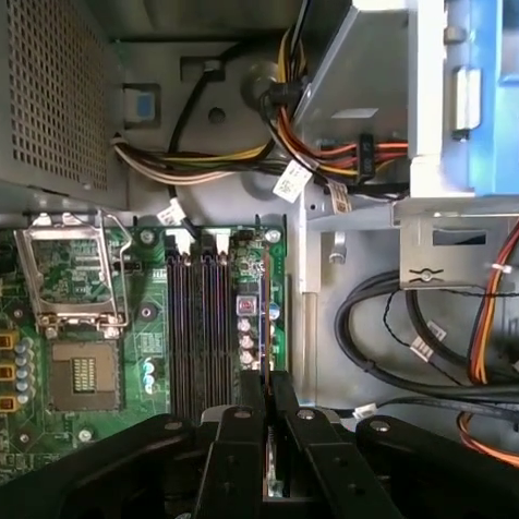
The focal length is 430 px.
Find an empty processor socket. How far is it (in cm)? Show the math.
Pixel: (82, 371)
Edge pixels: (50, 376), (118, 376)
Size in the image = 118 - 50 = 68 px
Actual size ≈ 3.9 cm
Distance from the camera = focal length × actual size / size in the image = 430 × 3.9 / 68 = 24.7 cm
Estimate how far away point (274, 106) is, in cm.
19.6
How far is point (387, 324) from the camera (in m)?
0.27
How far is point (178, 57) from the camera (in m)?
0.25
